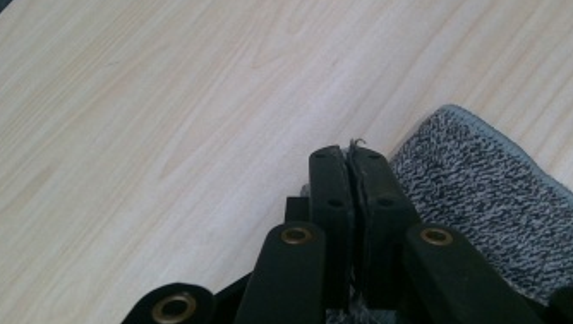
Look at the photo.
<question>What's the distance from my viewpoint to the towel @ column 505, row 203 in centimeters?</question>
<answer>13.9 centimeters</answer>
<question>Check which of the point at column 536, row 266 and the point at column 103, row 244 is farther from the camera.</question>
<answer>The point at column 103, row 244</answer>
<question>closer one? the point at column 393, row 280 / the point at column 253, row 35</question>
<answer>The point at column 393, row 280</answer>
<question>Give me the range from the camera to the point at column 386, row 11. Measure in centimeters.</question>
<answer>18.6 centimeters</answer>
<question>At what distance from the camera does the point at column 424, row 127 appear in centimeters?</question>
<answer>16.2 centimeters</answer>
